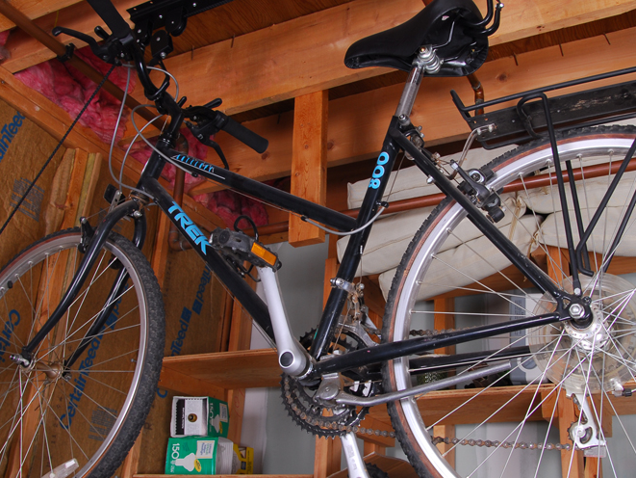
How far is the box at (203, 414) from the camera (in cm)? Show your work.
Edges: (170, 417), (229, 417)
True size ~ 18.5 cm
Apparent size = 229 - 170 = 59 px
Focal length ~ 720 px
Depth = focal length * true size / apparent size = 720 * 18.5 / 59 = 225.8 cm
